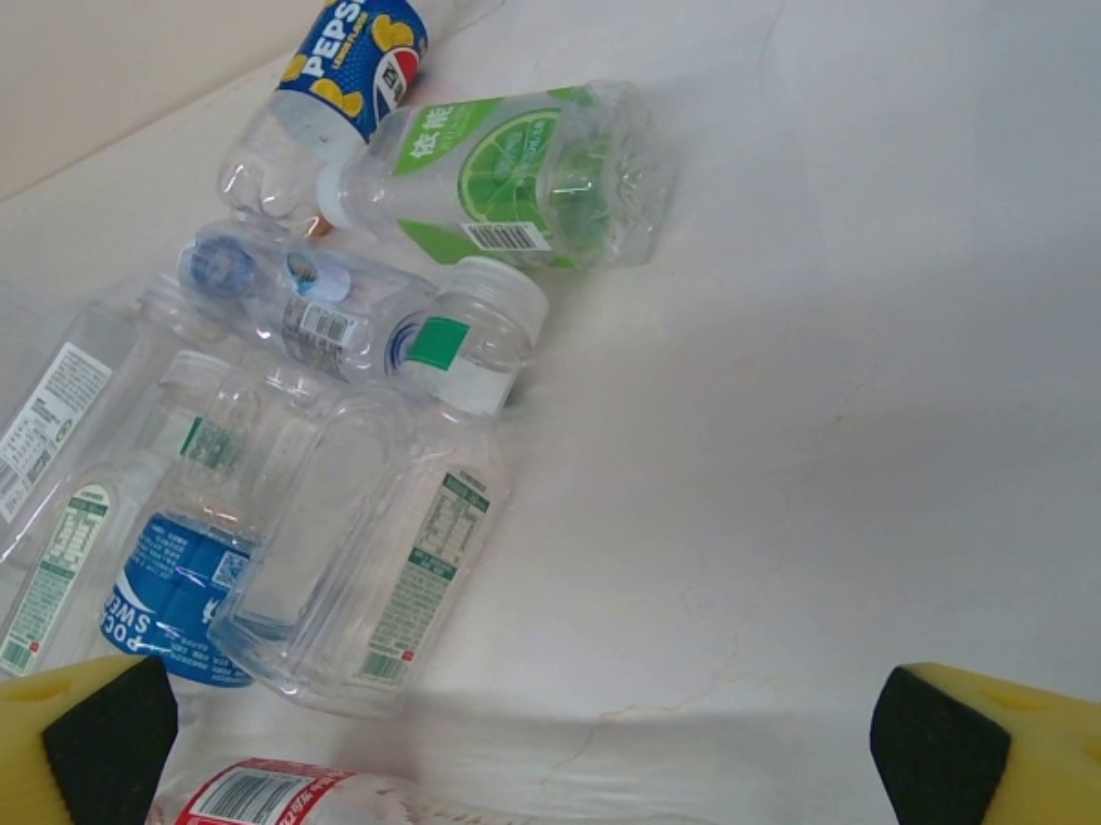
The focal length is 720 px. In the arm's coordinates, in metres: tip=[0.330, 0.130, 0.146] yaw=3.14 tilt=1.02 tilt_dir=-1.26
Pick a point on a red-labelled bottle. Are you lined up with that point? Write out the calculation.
Red-labelled bottle: at (269, 814)
Where the gripper would land if lowered vertically: (738, 758)
Offset right in the image ≈ -0.118 m
Offset up in the image ≈ -0.015 m
Image right, in the arm's axes = (cos(yaw), sin(yaw)) = (cos(3.14), sin(3.14)) = (-1.000, 0.002)
Image up, in the arm's axes = (-sin(yaw), cos(yaw)) = (-0.002, -1.000)
Move = offset right × image right + offset up × image up = -0.118 × (-1.000, 0.002) + (-0.015) × (-0.002, -1.000) = (0.118, 0.015) m
Goal = tip + move = (0.330, 0.130) + (0.118, 0.015) = (0.448, 0.145) m
Length of the move = √(0.118² + 0.015²) = 0.119 m
Lined up (within 0.02 m)? 0.119 ≥ 0.02, so no
